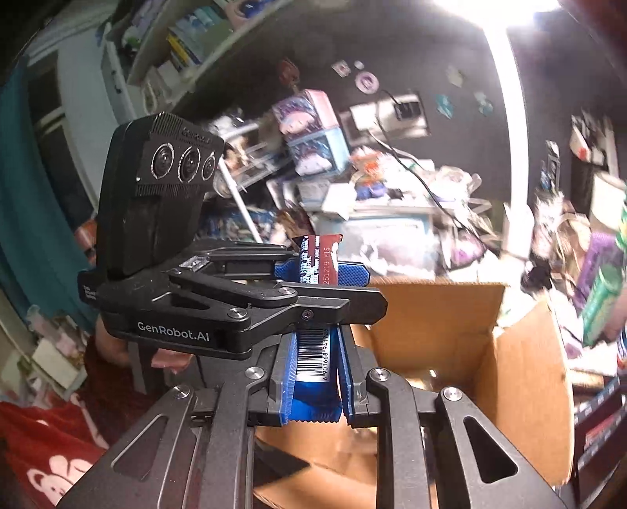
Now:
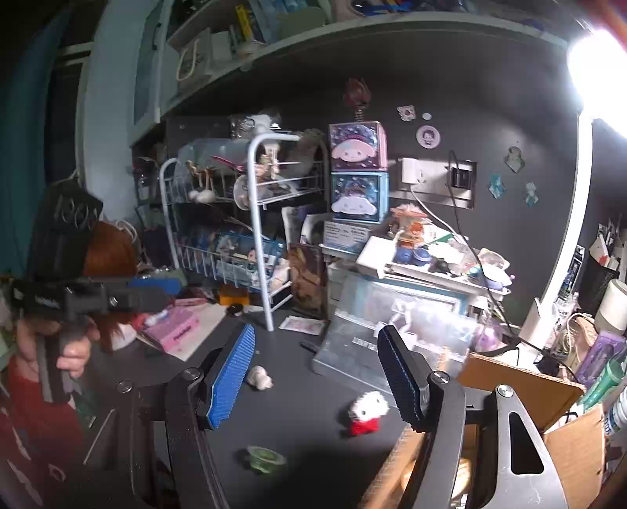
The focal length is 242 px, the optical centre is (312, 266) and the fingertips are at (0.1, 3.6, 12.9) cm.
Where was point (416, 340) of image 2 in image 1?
[387, 265]
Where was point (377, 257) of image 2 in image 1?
[337, 202]
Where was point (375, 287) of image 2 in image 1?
[347, 228]
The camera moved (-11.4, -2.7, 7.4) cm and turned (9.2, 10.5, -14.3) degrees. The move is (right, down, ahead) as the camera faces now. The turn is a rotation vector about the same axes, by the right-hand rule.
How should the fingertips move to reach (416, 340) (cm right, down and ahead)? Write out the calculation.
Same point in image 1: (387, 265)
Lens distortion: too large to triangulate
Depth ≈ 32.9 cm
Right of the camera ≈ 15.6 cm
Down from the camera ≈ 11.1 cm
Offset = (right, down, depth) - fingertips = (15.6, 11.1, 32.9) - (0.1, 3.6, 12.9) = (15.5, 7.5, 20.0) cm
Is that point where the fingertips would close? no
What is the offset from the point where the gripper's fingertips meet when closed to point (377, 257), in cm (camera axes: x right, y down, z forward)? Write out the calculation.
Same point in image 1: (337, 202)
Lens distortion: small
Without the rotation = (337, 202) rotated by (-9.2, -10.5, 14.3) degrees = (303, 245)
Disparity in x = 303 - 377 = -74 px
Pixels from centre = 303 - 312 = -9 px
Depth = (focal length * move right - pixels from centre * move ahead) / disparity = (242 * (-11.4) - (-9) * 7.4) / (-74) = (-2758.8 - (-66.6)) / (-74) = -2692.2 / (-74) = 36.4 cm
Right of the camera = (x - centre x) * depth / focal length = (377 - 312) * 36.4 / 242 = 9.8 cm
Down from the camera = (y - centre y) * depth / focal length = (257 - 266) * 36.4 / 242 = -1.4 cm
Offset = (right, down, depth) - fingertips = (9.8, -1.4, 36.4) - (0.1, 3.6, 12.9) = (9.7, -5.0, 23.5) cm
Is that point where the fingertips would close? no
